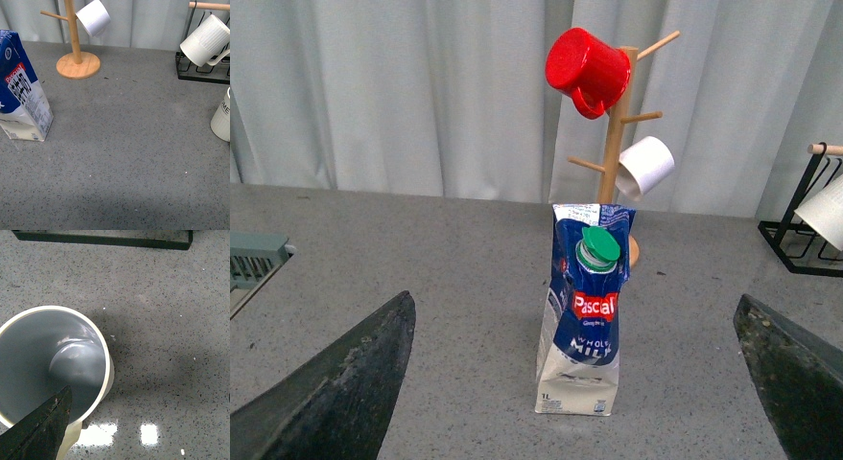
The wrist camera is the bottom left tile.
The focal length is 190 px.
> my fingertips and the cup @ (x=44, y=369): how far apart? [centimetres] Just the number.
14.1
